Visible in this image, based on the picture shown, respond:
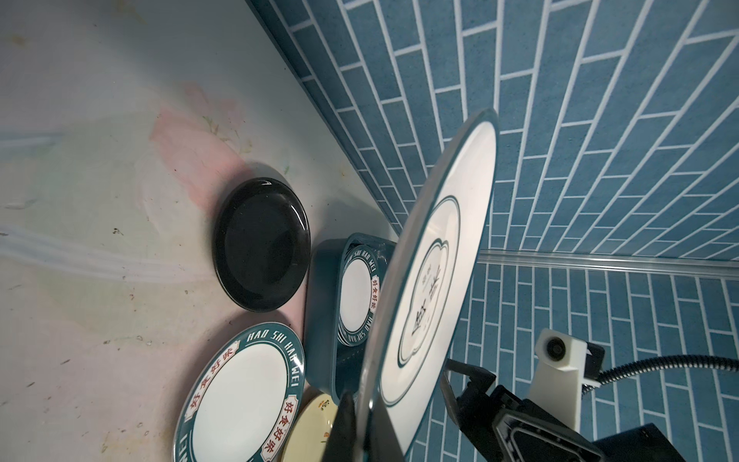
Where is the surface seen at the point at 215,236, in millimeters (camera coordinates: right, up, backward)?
(-141, 15, -253)

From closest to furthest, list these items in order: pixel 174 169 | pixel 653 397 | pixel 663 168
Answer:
pixel 174 169 → pixel 663 168 → pixel 653 397

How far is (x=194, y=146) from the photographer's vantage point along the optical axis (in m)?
0.247

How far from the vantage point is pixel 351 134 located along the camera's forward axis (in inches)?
19.05

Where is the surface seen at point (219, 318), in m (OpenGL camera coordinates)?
(-0.152, -0.067, -0.282)

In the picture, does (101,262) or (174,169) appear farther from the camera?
(174,169)

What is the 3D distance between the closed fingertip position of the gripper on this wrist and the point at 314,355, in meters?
0.309

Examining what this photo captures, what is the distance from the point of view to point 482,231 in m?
0.180

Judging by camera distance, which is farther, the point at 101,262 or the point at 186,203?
the point at 186,203

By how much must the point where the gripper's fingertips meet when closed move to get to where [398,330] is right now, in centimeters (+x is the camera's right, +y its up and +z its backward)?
(1.8, 1.8, -2.2)

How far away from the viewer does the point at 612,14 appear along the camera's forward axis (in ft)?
0.832

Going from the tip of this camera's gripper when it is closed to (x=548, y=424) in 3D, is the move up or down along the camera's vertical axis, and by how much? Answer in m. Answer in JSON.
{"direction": "down", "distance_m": 0.080}

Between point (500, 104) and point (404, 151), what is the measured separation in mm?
172

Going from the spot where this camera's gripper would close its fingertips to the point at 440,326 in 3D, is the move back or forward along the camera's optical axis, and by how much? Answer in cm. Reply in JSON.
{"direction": "forward", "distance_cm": 8.3}

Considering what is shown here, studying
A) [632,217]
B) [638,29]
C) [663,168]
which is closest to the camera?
[638,29]

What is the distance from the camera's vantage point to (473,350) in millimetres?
761

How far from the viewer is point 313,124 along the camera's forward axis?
0.401 m

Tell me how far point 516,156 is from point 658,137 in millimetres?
165

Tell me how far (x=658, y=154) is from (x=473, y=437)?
46.2 cm

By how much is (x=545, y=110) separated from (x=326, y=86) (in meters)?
0.315

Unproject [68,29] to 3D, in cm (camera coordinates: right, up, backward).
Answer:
(-19.2, 13.9, -17.2)

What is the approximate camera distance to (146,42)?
0.210 m

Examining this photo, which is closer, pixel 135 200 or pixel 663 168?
pixel 135 200

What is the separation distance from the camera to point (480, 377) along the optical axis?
0.270 m

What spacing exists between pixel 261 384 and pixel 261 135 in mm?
293

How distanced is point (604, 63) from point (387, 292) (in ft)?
1.318

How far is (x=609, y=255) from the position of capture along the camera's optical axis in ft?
2.234
